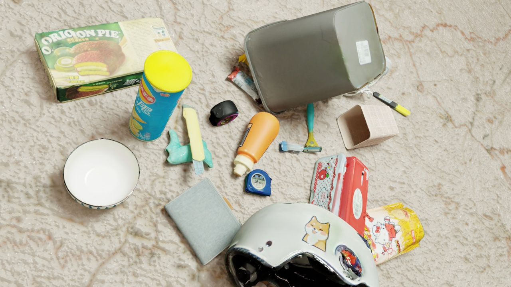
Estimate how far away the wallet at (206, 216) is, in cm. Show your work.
Endpoints: (185, 191), (224, 249)
Actual size ≈ 13.0 cm
Size in the image = sqrt((224 - 185)^2 + (249 - 191)^2) = 70 px
Focal length ≈ 370 px
Distance from the camera = focal length * actual size / size in the image = 370 * 13.0 / 70 = 68.7 cm
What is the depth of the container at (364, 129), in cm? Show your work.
Endpoints: (340, 133), (393, 116)
Actual size ≈ 13.8 cm
Size in the image = sqrt((393 - 340)^2 + (133 - 116)^2) = 56 px
Distance from the camera = focal length * actual size / size in the image = 370 * 13.8 / 56 = 91.2 cm
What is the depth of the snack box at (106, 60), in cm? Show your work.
Endpoints: (43, 67), (174, 44)
Actual size ≈ 25.6 cm
Size in the image = sqrt((174 - 43)^2 + (67 - 44)^2) = 133 px
Distance from the camera = focal length * actual size / size in the image = 370 * 25.6 / 133 = 71.2 cm
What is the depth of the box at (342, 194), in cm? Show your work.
Endpoints: (356, 157), (356, 230)
Actual size ≈ 16.0 cm
Size in the image = 230 - 157 = 73 px
Distance from the camera = focal length * actual size / size in the image = 370 * 16.0 / 73 = 81.1 cm
